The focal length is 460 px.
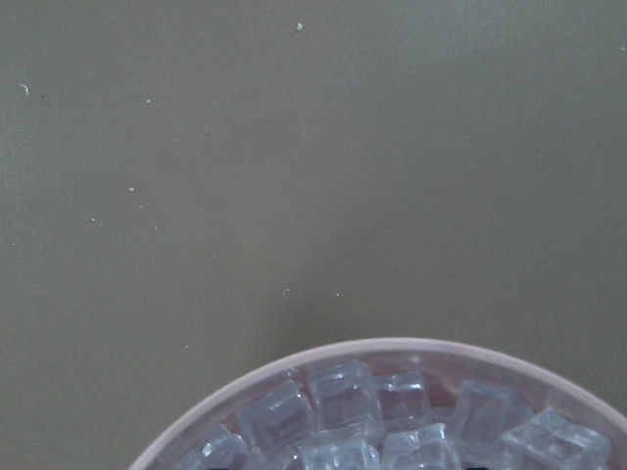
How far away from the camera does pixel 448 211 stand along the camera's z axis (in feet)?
0.765

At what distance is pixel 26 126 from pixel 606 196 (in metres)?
0.306

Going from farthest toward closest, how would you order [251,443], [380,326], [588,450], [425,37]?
[425,37] > [380,326] > [251,443] > [588,450]

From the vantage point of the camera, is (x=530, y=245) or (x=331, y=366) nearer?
(x=331, y=366)

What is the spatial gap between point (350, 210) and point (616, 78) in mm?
160

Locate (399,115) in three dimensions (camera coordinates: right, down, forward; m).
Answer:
(0.045, -0.065, 0.241)

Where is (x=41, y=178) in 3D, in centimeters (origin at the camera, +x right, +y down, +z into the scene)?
(-14.3, -3.1, 23.9)

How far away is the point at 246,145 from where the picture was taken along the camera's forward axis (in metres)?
0.240

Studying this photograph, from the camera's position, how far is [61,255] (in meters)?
0.233

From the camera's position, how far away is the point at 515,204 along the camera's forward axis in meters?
0.233

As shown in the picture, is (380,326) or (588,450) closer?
(588,450)

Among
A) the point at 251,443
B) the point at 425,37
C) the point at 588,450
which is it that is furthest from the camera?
the point at 425,37

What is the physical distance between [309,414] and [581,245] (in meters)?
0.162

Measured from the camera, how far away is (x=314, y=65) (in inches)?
9.67

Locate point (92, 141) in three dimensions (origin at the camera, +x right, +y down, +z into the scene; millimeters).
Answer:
(-117, -51, 241)

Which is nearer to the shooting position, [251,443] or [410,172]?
[251,443]

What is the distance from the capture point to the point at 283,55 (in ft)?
0.810

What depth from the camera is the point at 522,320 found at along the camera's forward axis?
0.737 ft

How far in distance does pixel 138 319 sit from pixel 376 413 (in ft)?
0.419

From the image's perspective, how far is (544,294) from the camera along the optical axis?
22.6cm

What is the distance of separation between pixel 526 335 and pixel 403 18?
0.179 meters

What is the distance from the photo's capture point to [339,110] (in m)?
0.242

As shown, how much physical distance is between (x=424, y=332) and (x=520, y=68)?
0.150 m
